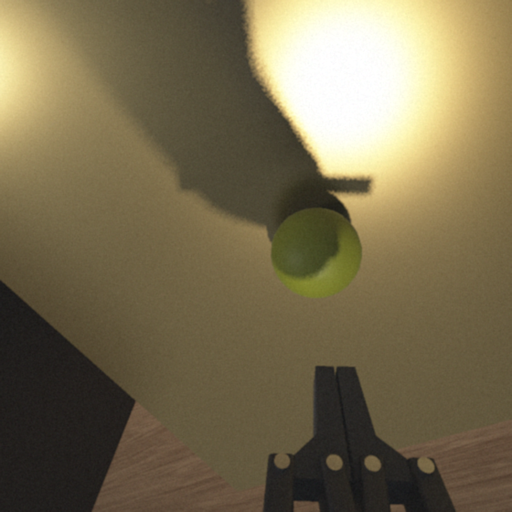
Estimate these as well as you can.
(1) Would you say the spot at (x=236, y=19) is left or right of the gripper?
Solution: left
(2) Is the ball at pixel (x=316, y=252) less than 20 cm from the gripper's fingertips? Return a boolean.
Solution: true
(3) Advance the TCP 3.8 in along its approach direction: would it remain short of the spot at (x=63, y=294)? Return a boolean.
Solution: true
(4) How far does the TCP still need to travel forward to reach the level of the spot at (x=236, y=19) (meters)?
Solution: 0.143 m
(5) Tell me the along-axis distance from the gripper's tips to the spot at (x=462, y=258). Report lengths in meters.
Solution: 0.132 m
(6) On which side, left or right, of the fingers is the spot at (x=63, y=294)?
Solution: left
